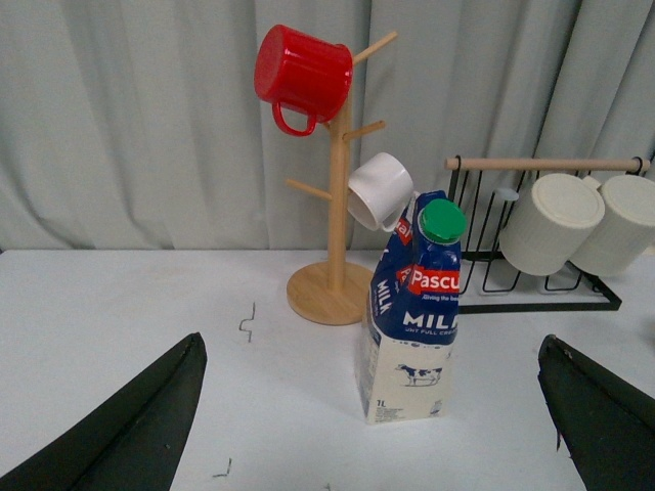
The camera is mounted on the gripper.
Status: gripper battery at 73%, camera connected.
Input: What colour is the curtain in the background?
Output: The curtain is light grey.
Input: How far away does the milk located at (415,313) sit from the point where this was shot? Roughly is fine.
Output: Approximately 29 cm
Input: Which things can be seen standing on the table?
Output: There is a milk carton, a wooden stand with two mugs hanging on it, and a black wire rack holding white cups.
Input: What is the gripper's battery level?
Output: The gripper's battery is at 73%.
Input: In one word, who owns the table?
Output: Unknown
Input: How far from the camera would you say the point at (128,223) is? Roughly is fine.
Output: Approximately 59 cm
